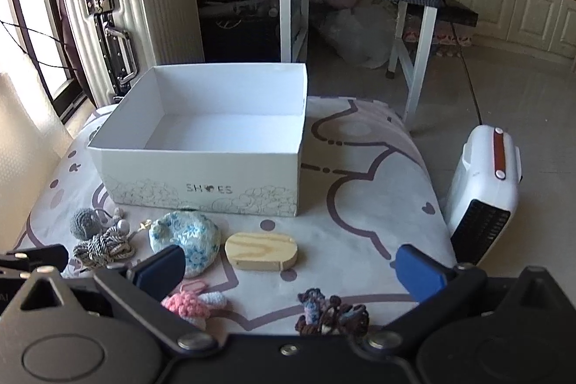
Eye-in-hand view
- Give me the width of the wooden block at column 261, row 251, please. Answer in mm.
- 49 mm.
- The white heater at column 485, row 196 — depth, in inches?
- 16.6 in.
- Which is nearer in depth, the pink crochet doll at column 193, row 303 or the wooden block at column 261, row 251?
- The pink crochet doll.
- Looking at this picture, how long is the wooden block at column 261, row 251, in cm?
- 9.2 cm.
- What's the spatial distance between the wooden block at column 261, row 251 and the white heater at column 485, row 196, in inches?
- 13.0 in.
